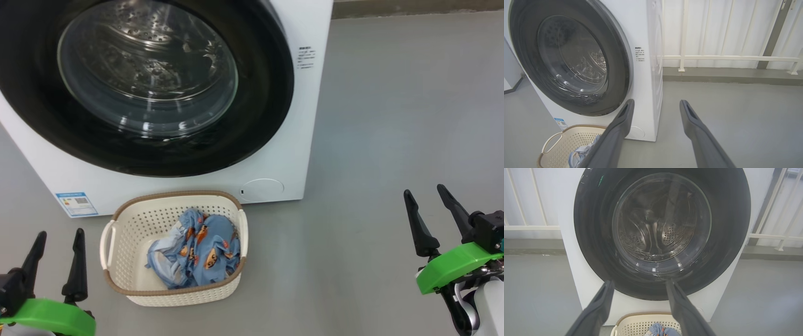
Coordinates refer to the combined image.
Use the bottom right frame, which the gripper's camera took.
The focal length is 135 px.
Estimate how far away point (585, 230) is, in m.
0.36
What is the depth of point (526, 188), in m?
0.99
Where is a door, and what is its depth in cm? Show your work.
Position in the image: (730, 219)
Edge pixels: (576, 232), (746, 232)
Span in the image = 746 - 576 = 170 px
Physical span: about 47.1 cm
Distance = focal length * physical span / span in the image = 135 * 47.1 / 170 = 37.4 cm
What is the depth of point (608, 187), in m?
0.33
